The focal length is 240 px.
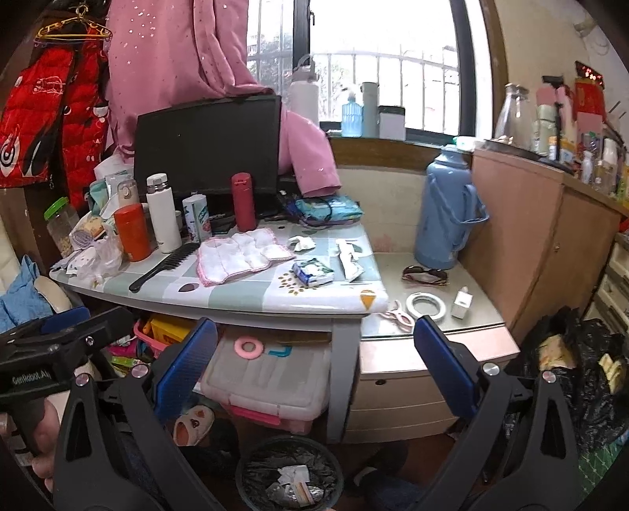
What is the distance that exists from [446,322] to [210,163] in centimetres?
77.6

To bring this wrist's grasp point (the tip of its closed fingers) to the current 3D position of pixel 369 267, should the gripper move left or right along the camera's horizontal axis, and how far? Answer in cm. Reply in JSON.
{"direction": "right", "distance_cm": 10.5}

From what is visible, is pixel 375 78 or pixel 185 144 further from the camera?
pixel 375 78

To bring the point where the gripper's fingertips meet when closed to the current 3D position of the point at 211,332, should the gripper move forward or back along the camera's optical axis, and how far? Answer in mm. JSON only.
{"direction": "back", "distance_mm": 23}

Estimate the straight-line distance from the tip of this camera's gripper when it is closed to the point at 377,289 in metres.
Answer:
0.284

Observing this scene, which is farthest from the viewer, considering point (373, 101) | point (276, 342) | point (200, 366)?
point (373, 101)

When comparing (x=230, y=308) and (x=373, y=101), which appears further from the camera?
(x=373, y=101)

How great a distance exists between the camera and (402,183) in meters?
0.751

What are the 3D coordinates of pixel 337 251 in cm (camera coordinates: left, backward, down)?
(-4.9, -54.0, -0.3)

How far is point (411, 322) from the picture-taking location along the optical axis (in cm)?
50.2

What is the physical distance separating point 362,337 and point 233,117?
26.64 inches

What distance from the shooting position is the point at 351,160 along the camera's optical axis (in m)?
0.723

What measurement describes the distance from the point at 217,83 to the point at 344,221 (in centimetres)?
56.9

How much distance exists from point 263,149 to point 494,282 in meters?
0.760

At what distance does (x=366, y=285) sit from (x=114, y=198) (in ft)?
2.522

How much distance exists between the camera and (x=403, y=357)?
439mm

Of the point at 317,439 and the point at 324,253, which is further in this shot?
the point at 317,439

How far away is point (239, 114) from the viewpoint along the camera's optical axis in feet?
1.973

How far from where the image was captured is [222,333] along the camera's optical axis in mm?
567

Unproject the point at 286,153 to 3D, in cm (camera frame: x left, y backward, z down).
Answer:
(7.9, -64.4, -27.9)

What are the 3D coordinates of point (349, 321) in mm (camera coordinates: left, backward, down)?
(-58, -395, 115)

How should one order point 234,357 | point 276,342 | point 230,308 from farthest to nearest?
1. point 276,342
2. point 234,357
3. point 230,308

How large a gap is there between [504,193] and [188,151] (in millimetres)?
921

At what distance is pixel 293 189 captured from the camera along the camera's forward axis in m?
0.693

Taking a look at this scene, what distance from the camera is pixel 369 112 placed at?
2.322ft

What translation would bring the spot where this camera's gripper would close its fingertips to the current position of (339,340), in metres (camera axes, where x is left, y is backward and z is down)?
(-0.042, -0.288, 0.121)

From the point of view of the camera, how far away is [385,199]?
0.783 metres
